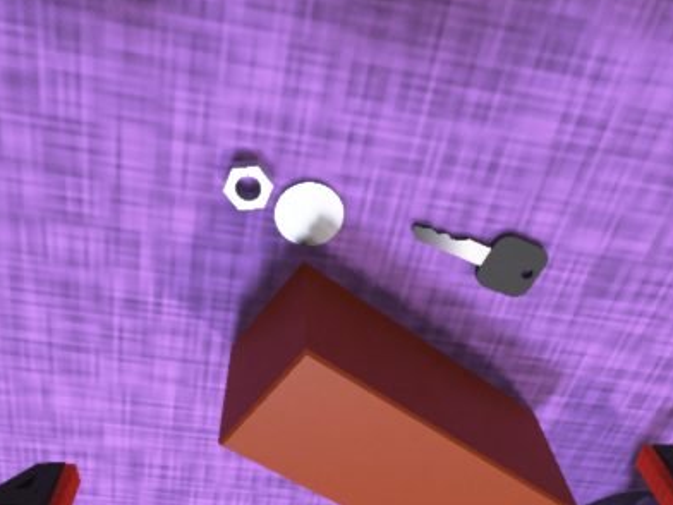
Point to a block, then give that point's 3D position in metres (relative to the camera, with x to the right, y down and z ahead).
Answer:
[390,428], at (0.016, 0.051, 0.183)

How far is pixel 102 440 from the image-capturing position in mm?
246

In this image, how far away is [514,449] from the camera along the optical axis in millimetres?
210

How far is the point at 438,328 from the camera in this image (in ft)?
0.752

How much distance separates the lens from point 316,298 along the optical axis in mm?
197

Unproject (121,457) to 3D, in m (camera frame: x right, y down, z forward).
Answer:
(-0.087, 0.083, 0.250)

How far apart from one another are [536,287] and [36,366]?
18.0 cm

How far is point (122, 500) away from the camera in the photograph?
0.262 meters

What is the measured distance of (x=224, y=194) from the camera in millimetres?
201

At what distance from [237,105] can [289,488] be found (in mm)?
161

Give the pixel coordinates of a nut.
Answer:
(242, 196)

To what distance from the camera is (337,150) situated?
0.645 ft

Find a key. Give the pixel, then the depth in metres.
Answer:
[493,258], 0.213 metres

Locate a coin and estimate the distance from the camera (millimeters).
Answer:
[309,213], 203 millimeters

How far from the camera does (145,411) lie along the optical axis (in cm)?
24.0

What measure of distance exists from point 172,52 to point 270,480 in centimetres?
17.1

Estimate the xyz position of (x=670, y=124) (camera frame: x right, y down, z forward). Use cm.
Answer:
(9.9, -3.7, 19.9)
